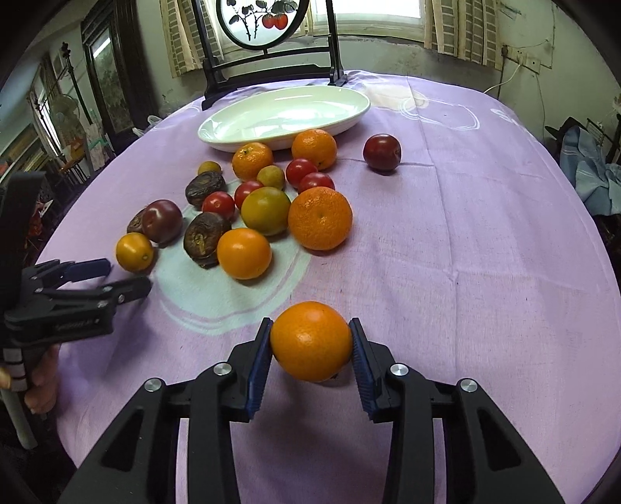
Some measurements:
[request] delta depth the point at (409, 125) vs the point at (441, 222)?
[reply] about 109 millimetres
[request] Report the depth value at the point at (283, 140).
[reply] about 227 millimetres
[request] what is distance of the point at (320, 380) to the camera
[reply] about 100 millimetres
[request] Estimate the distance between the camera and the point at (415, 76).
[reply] about 766 millimetres
